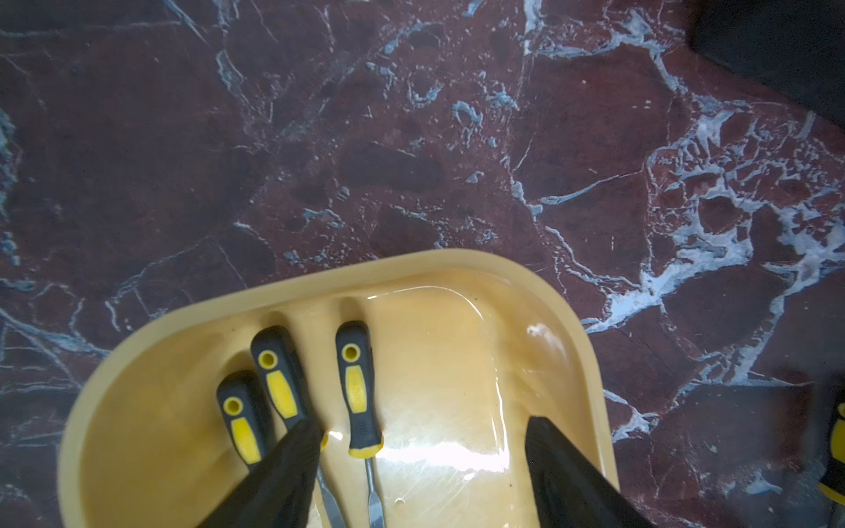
1. How far should the end effector advance along its axis to be level with the shallow yellow-orange plastic storage box at column 482, row 350?
0.057 m
2. Hey, is the hand aimed at the shallow yellow-orange plastic storage box at column 482, row 350 to within about 0.02 m?
no
